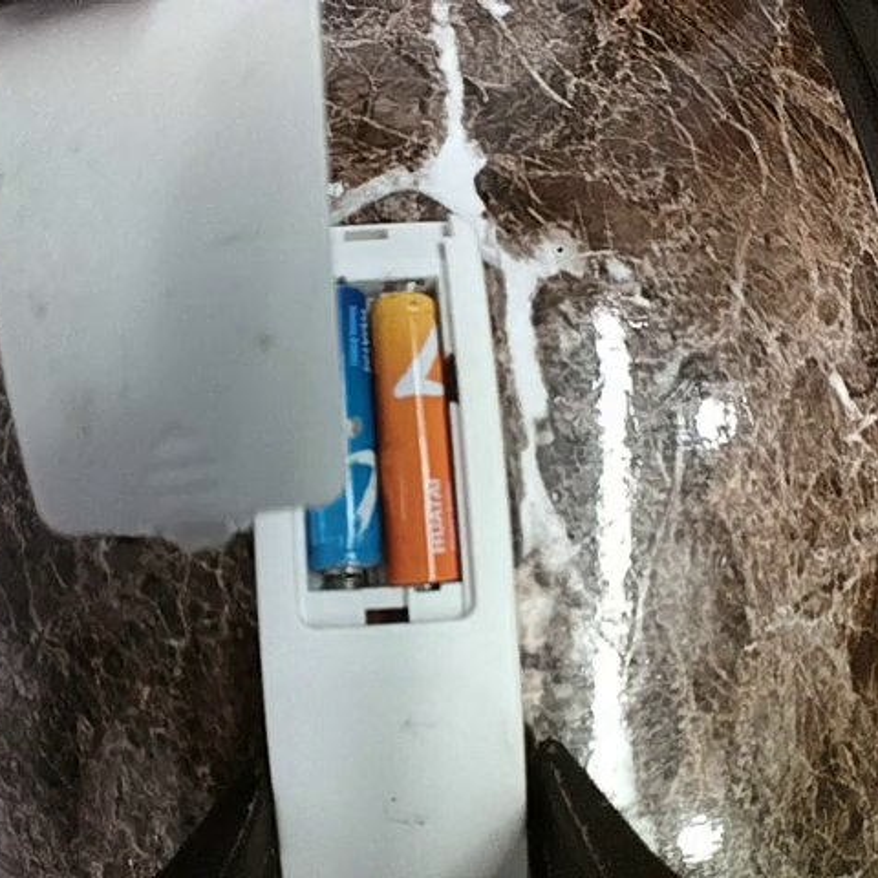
Tell me the distance from the viewpoint to the orange battery @ (x=417, y=489).
Answer:
8.5 cm
Estimate the actual length of the orange battery @ (x=417, y=489).
Answer:
4.1 cm
Not the pixel distance, the real one: how far is the orange battery @ (x=417, y=489) from the blue battery @ (x=344, y=531)?
Answer:
1.1 cm
